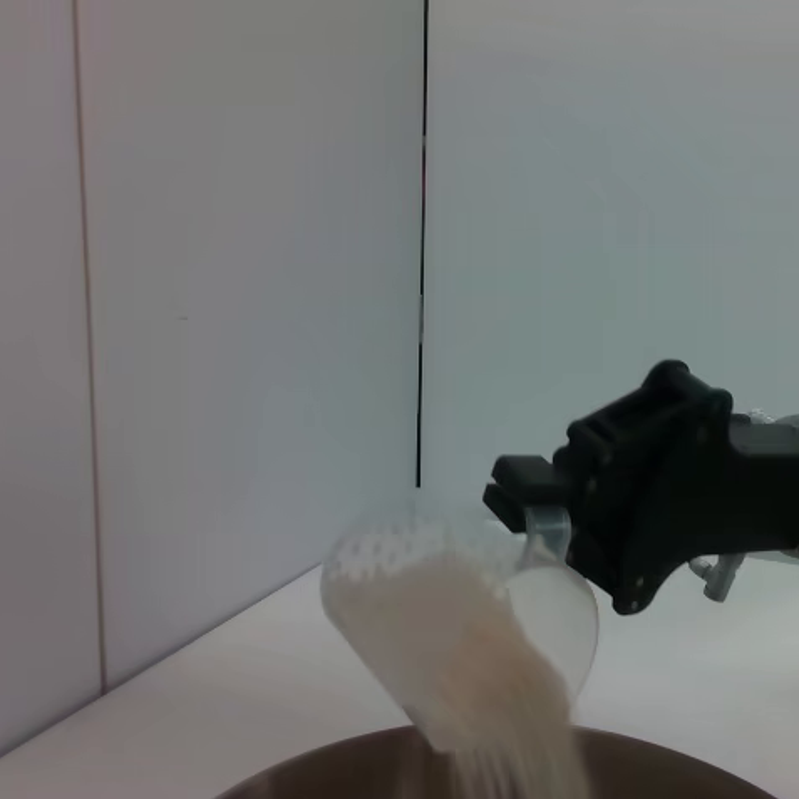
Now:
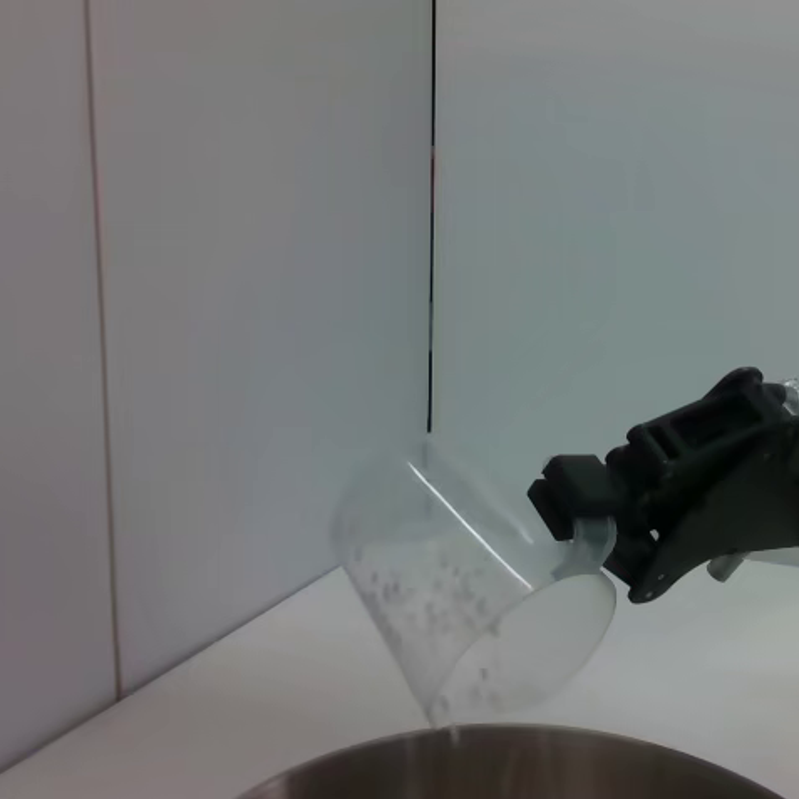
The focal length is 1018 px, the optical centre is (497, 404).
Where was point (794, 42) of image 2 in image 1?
[791, 35]
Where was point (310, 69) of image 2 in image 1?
[302, 56]
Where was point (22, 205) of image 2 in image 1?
[6, 190]
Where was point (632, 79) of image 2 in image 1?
[627, 71]
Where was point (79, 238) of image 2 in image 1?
[64, 225]
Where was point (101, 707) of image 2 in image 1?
[84, 702]
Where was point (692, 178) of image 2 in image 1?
[687, 171]
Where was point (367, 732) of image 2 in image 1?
[355, 729]
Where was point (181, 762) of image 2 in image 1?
[165, 758]
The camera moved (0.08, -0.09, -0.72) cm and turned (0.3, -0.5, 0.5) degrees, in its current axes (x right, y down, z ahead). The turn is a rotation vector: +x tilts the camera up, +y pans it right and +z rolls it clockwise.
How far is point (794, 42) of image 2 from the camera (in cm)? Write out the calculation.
Match in image 1: (791, 35)
Lens distortion: small
Without the rotation = (791, 35) rotated by (-0.3, 0.5, -0.5) degrees = (797, 37)
Shift in y = 37 - 42 = -5 px, too small to triangulate
Depth ≈ 79.8 cm
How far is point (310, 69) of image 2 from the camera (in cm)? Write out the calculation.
Match in image 1: (302, 56)
Lens distortion: small
Without the rotation = (302, 56) rotated by (-0.3, 0.5, -0.5) degrees = (309, 64)
Shift in y = 64 - 69 = -5 px, too small to triangulate
Depth ≈ 72.7 cm
